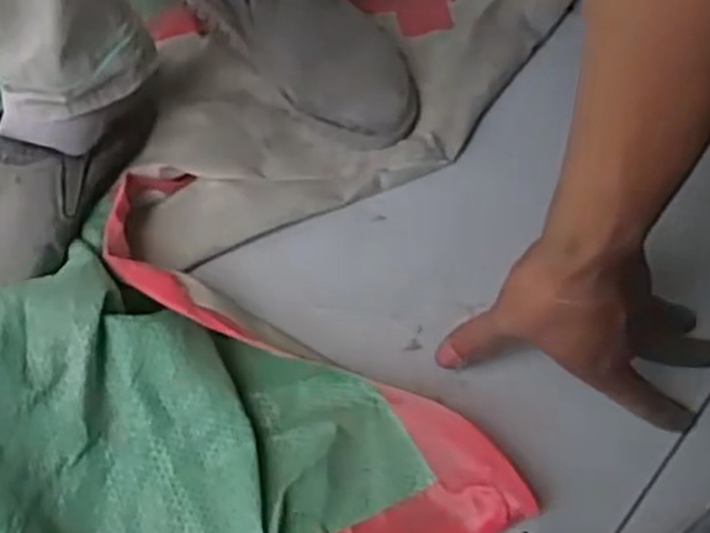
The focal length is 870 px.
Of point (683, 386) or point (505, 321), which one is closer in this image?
point (505, 321)

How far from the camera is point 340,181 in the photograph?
67.8 cm

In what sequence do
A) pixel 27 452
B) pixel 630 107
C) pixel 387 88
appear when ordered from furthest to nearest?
pixel 387 88 > pixel 27 452 > pixel 630 107

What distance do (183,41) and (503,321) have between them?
38.9 cm

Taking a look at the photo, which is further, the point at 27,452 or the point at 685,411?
the point at 685,411

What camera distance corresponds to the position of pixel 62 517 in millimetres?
500

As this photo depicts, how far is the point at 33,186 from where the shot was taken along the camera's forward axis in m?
0.57

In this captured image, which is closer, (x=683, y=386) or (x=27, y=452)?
(x=27, y=452)

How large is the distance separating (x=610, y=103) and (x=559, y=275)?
0.12 m

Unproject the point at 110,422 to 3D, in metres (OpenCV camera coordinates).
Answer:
(-0.152, 0.097, 0.527)

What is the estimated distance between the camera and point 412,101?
2.318 ft

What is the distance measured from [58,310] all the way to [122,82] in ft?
0.54

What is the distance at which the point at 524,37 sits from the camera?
759 millimetres

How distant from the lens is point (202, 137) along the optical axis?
66.5 centimetres

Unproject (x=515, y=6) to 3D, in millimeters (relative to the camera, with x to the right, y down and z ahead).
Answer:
(132, -217, 783)

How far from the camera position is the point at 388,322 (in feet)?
2.11

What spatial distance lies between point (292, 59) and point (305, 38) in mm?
23

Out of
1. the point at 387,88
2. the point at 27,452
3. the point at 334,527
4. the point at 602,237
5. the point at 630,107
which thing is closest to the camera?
the point at 630,107

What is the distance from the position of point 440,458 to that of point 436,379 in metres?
0.06

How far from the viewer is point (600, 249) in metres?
0.45

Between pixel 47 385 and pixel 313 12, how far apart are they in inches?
14.50

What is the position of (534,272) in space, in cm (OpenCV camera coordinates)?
(9.6, 0.4, 49.5)

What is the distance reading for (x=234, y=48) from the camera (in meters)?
0.74
